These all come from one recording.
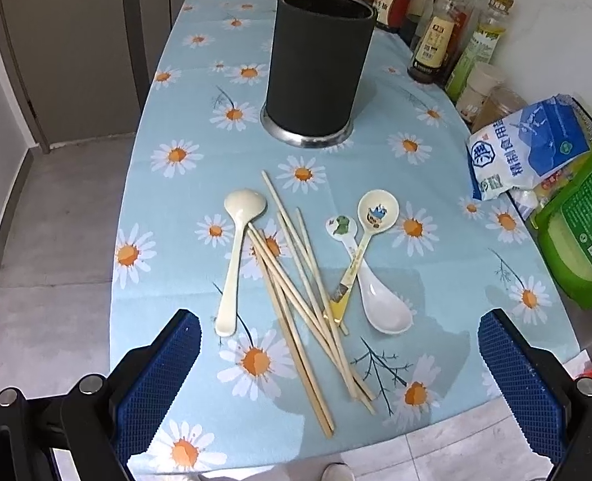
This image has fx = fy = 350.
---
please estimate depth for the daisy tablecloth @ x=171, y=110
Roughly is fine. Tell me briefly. 42 cm or so.
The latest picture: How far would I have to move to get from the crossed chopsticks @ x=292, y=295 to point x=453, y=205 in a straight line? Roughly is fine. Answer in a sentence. My estimate is 22 cm.
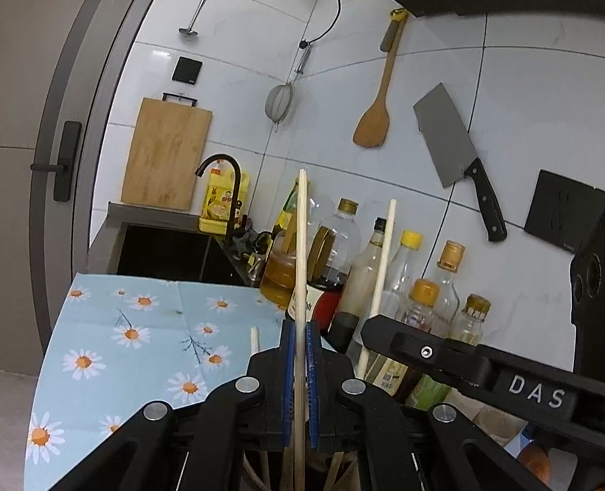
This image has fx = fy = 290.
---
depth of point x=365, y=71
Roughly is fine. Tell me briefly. About 63 cm from the camera.
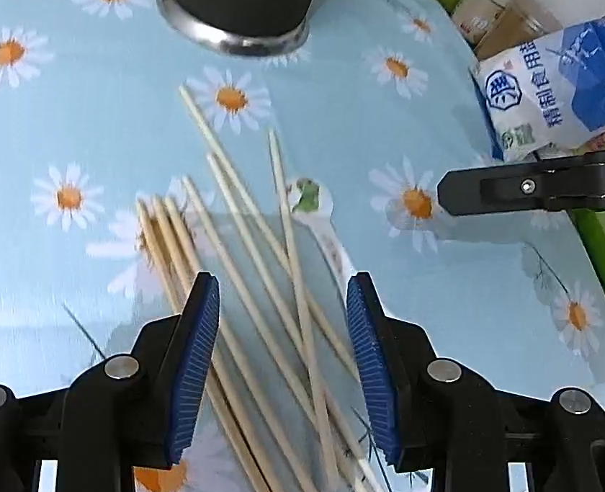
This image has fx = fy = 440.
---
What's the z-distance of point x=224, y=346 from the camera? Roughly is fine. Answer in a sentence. The depth is 19 cm.
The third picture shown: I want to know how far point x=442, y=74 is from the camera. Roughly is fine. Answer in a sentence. Its depth is about 36 cm.
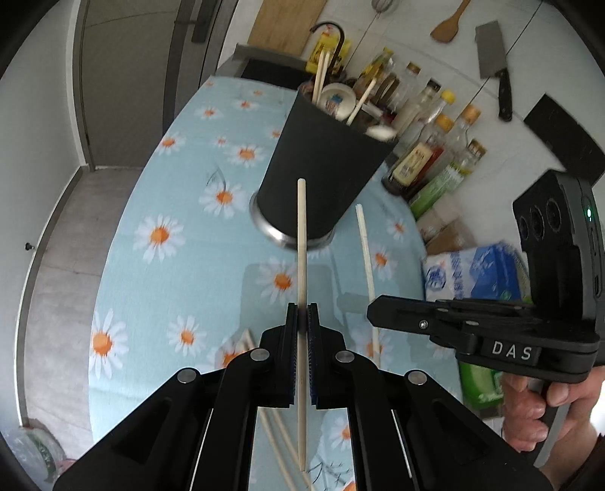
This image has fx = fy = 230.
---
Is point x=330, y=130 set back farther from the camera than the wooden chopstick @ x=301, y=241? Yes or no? yes
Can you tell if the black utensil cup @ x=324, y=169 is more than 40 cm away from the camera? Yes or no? no
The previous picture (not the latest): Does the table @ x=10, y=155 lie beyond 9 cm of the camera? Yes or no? yes
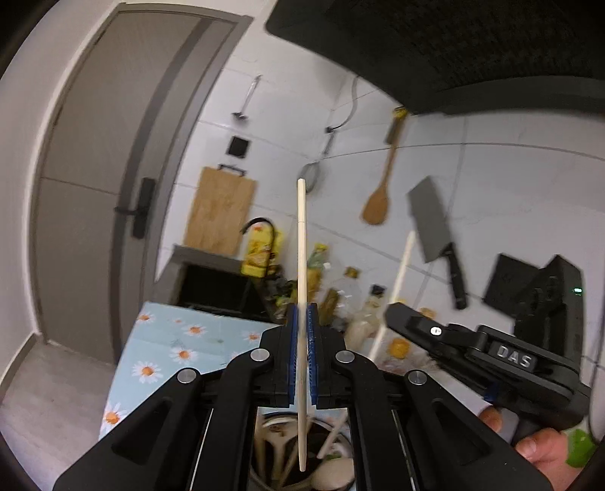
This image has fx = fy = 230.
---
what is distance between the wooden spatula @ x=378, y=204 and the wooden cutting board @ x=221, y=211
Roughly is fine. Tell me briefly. 69 cm or so.
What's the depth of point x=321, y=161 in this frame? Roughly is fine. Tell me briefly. 103 cm.
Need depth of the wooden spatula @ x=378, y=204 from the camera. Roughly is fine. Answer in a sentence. The wooden spatula @ x=378, y=204 sits about 60 cm away.
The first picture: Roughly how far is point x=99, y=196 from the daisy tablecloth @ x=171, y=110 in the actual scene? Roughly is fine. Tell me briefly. Just about 122 cm.
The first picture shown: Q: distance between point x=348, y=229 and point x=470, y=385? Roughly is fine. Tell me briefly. Best guess: 19 cm.
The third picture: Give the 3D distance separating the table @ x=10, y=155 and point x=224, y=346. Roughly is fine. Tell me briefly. Best guess: 14 cm.
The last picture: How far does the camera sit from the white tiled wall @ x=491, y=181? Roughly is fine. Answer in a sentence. I'd estimate 32 cm.
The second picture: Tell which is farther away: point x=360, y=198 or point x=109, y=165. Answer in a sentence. Point x=109, y=165 is farther.
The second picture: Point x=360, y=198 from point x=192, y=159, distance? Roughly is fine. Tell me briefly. Looks like 64 cm.
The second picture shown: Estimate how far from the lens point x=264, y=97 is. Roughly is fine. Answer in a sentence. It's 99 cm away.
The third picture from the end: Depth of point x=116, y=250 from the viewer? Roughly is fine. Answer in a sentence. The camera is 19 cm from point x=116, y=250.
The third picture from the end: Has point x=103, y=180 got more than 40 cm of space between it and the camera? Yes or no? no
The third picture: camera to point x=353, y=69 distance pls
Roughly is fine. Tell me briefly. 32 cm from the camera.
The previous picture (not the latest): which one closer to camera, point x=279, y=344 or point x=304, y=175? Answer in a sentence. Point x=279, y=344 is closest.
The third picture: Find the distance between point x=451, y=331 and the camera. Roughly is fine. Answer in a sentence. It's 24 cm away.
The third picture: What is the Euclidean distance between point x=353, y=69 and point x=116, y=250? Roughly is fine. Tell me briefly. Just about 22 cm.
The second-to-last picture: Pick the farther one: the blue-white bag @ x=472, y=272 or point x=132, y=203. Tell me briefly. Probably the blue-white bag @ x=472, y=272.
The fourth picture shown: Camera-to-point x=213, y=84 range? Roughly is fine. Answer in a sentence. I'd say 46 cm.
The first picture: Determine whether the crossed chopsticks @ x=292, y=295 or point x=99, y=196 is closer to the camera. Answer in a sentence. That would be the crossed chopsticks @ x=292, y=295.
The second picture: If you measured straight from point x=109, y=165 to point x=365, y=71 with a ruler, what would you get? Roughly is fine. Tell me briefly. roughly 85 cm
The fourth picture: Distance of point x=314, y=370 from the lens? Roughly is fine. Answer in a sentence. Point x=314, y=370 sits about 7 cm away.
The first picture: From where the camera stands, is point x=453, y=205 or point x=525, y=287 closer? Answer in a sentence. That would be point x=525, y=287.
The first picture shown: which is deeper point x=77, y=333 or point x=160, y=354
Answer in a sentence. That would be point x=77, y=333.
